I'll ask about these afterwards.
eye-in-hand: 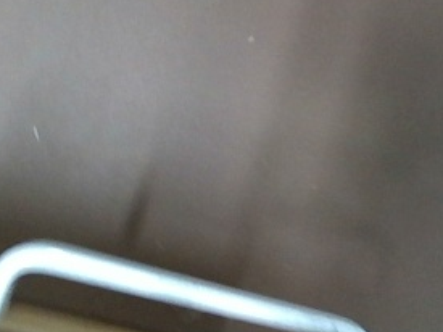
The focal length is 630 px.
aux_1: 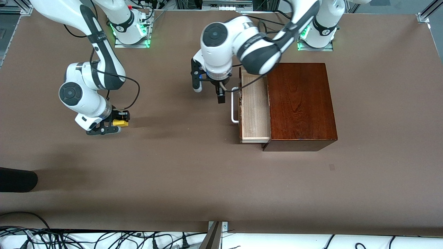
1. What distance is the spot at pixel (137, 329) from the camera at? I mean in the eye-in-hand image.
It's roughly 42.0 cm from the lens.
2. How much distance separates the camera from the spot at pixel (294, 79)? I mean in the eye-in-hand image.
Around 40.5 cm.
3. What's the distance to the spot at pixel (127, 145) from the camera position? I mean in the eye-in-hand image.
Roughly 40.8 cm from the viewpoint.
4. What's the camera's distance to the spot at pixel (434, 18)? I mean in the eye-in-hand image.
About 40.1 cm.
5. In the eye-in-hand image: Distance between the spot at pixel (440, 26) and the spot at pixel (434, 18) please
Close to 0.7 cm.
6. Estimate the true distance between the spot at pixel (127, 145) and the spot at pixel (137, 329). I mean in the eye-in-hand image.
It's about 11.9 cm.
